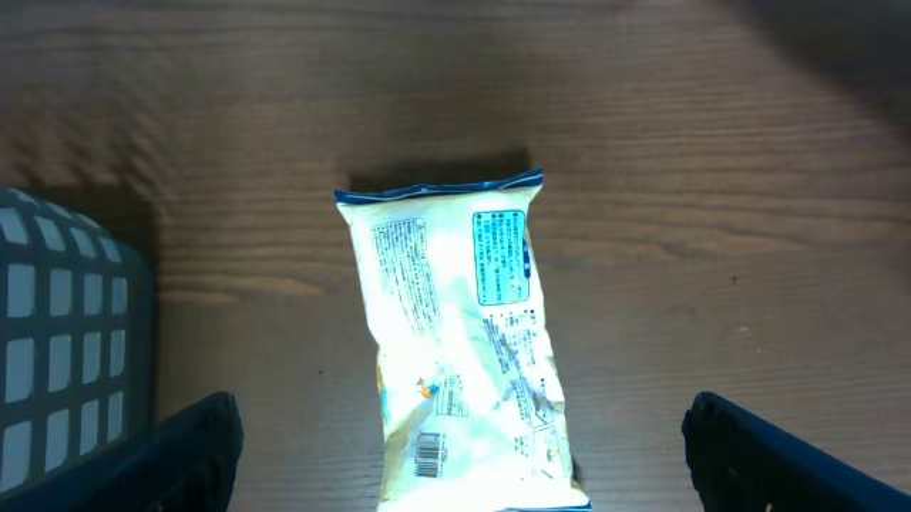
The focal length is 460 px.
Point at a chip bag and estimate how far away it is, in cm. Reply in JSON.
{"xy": [473, 403], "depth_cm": 27.5}
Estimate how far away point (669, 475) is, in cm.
30.8
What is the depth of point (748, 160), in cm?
33.1
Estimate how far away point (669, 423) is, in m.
0.31
